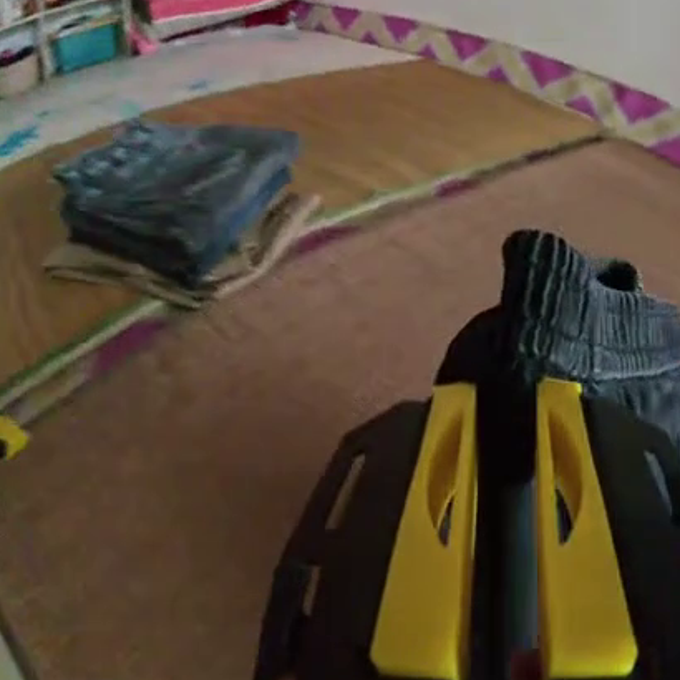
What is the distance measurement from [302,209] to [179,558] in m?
0.643

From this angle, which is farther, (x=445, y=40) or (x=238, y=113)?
(x=445, y=40)

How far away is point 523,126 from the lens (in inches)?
55.00

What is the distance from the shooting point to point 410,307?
2.424ft

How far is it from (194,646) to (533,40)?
7.079 ft

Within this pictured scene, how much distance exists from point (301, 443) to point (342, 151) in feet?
2.782

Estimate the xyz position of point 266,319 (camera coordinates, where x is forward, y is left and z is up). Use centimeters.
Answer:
(72.7, 11.2, 3.2)

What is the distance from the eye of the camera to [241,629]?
1.339 ft

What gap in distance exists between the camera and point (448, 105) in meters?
1.503

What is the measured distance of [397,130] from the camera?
1.296 meters

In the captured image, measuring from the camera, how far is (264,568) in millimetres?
453

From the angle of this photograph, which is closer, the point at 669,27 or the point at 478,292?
the point at 478,292

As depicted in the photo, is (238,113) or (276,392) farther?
(238,113)

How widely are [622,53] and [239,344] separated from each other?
1.725m

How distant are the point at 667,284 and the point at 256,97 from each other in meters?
1.424

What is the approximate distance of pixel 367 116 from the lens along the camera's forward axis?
1376 mm

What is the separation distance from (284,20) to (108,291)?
2.552 metres

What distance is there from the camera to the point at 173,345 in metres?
0.693

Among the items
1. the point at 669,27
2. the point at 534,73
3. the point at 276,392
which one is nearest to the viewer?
the point at 276,392

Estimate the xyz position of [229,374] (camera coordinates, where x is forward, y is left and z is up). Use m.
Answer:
(0.652, 0.152, -0.043)

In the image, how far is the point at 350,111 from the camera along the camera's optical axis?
1404 millimetres

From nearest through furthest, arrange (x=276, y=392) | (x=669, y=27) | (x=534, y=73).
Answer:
(x=276, y=392) → (x=669, y=27) → (x=534, y=73)

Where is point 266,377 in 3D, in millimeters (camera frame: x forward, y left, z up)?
(645, 100, -48)
